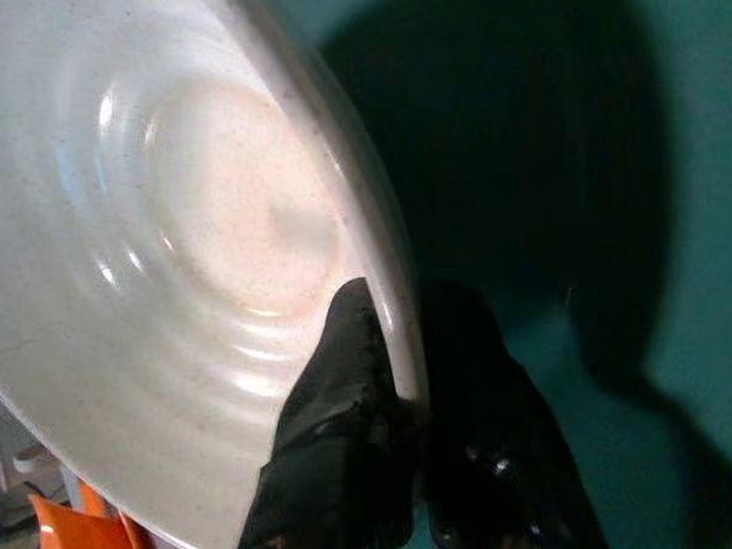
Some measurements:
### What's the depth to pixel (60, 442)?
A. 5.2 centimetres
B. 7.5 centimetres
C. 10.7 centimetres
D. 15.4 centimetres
D.

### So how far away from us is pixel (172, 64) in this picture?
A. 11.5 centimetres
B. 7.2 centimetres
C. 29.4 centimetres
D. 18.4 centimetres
A.

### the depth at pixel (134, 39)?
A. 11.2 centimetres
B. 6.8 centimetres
A.

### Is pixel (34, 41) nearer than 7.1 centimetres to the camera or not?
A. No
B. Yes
A.

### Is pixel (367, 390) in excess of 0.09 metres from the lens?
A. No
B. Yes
A.

